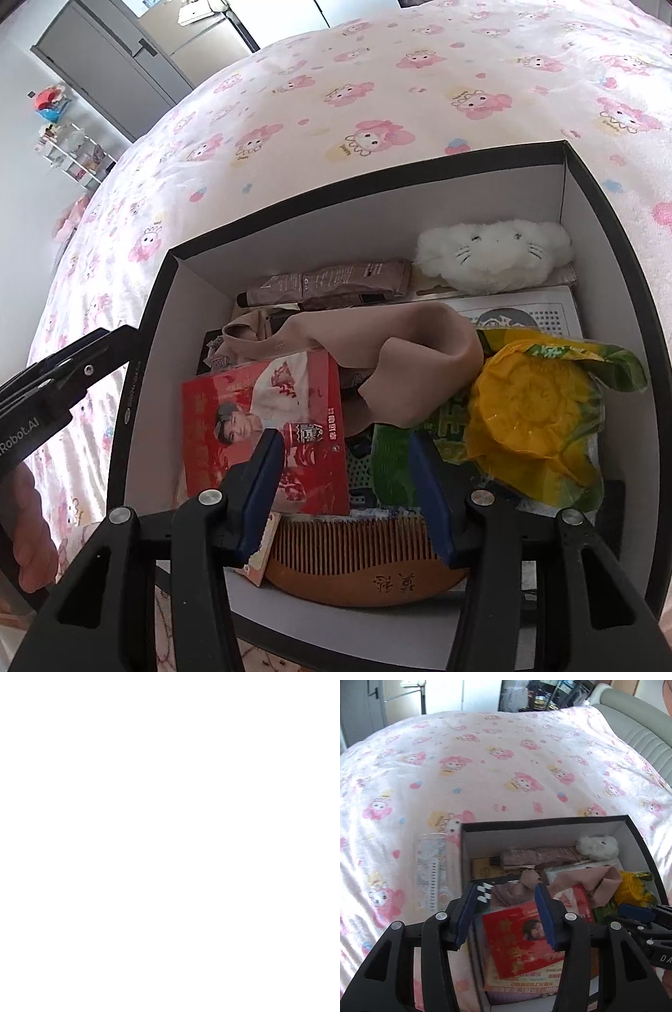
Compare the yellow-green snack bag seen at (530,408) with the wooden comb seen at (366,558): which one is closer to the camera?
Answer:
yellow-green snack bag
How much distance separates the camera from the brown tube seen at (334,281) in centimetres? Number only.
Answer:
22.1
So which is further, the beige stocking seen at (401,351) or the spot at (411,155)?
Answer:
spot at (411,155)
